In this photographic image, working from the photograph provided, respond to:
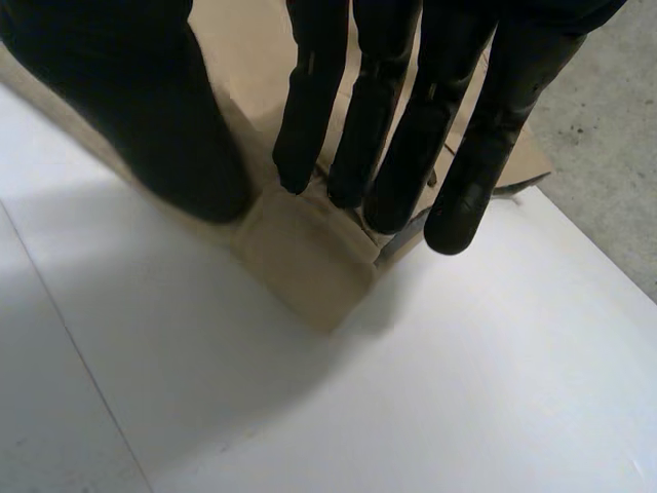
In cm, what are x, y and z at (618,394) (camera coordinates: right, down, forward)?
(16.4, 8.5, 22.4)

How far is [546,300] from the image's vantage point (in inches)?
10.04

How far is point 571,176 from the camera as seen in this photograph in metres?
0.49

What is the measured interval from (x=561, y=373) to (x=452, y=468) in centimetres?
11.1

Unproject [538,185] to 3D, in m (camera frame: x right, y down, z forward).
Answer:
(0.274, -0.074, 0.517)

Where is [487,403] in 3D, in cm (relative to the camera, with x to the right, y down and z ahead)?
(6.2, 6.1, 15.4)

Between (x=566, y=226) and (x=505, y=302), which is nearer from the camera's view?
(x=505, y=302)

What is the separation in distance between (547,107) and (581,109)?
37 millimetres

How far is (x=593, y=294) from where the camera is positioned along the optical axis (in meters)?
0.33

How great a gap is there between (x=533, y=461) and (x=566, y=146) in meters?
0.45

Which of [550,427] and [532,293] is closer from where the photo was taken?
[550,427]

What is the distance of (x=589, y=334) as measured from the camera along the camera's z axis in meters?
0.26

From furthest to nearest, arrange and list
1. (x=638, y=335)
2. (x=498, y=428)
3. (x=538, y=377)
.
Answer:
(x=638, y=335) → (x=538, y=377) → (x=498, y=428)

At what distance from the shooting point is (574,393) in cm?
19.5

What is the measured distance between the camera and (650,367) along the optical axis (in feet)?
0.96

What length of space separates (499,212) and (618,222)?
0.23 m

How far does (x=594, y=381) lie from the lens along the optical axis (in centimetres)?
21.9

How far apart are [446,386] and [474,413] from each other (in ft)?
0.05

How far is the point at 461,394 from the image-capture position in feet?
0.49

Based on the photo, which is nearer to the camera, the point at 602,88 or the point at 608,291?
the point at 608,291

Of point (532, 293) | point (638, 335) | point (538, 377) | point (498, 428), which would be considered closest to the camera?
point (498, 428)

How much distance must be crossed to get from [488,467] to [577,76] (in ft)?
1.63

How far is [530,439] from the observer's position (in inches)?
6.08
